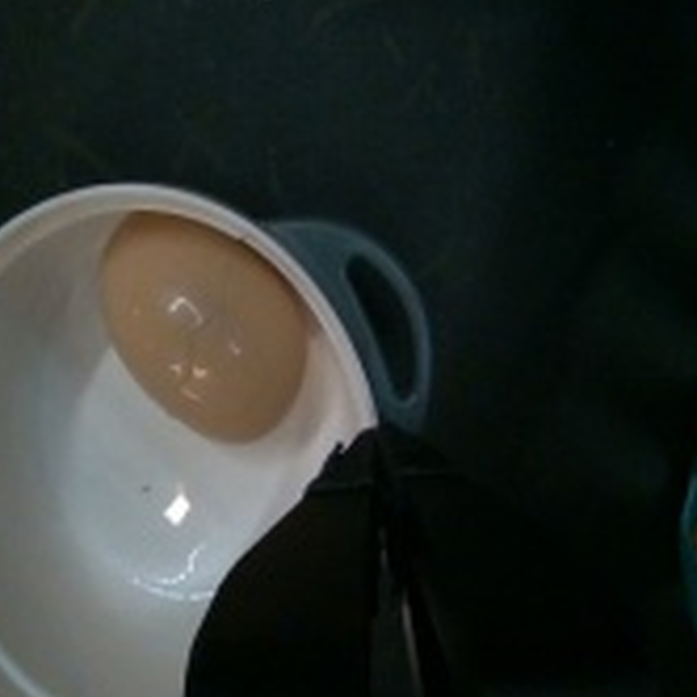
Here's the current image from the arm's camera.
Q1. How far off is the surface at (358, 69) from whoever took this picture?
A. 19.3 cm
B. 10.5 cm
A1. A

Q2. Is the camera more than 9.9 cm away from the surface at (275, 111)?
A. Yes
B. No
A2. A

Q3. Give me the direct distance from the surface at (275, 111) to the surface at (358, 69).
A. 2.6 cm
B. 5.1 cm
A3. A

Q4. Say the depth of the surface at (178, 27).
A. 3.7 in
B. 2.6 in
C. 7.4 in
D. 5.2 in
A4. C

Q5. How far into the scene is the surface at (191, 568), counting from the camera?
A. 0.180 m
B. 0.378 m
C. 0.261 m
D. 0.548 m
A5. A

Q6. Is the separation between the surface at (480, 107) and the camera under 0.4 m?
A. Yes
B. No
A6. A

